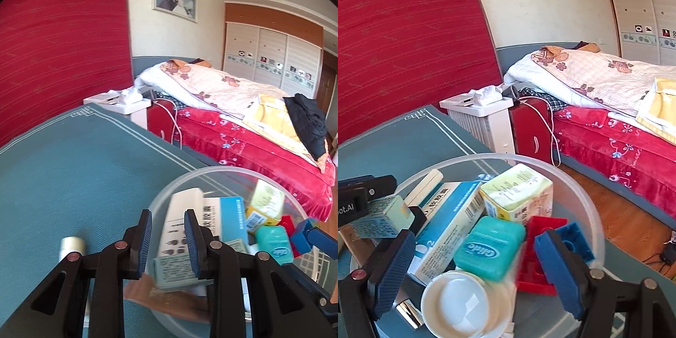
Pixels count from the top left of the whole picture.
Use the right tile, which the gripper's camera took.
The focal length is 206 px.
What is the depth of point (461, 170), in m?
0.253
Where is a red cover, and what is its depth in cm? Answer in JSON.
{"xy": [649, 157], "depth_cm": 77.8}
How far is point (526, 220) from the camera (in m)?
0.171
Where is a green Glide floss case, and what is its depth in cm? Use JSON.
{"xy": [489, 248], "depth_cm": 13.7}
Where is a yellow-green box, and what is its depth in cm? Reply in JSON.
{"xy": [514, 190], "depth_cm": 17.2}
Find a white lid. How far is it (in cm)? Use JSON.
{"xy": [457, 304], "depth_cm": 12.1}
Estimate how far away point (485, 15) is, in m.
1.293
